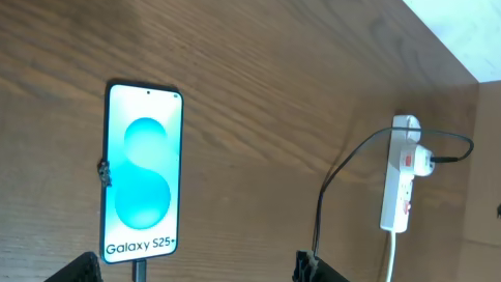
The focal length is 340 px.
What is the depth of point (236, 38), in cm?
37.6
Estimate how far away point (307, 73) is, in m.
0.454
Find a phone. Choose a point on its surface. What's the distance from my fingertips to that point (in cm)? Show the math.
Where the fingertips would meet: pixel (200, 274), depth ≈ 9.5 cm
Phone: pixel (140, 223), depth ≈ 30.5 cm
Ahead = object depth - fingertip depth = 30.5 - 9.5 = 21.0 cm
Right of the fingertips ≈ -5.6 cm
Down from the fingertips ≈ 2.8 cm
Straight-line distance = sqrt(ahead^2 + right^2 + down^2) = sqrt(21.0^2 + (-5.6)^2 + 2.8^2) = 21.9 cm
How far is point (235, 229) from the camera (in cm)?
38.6
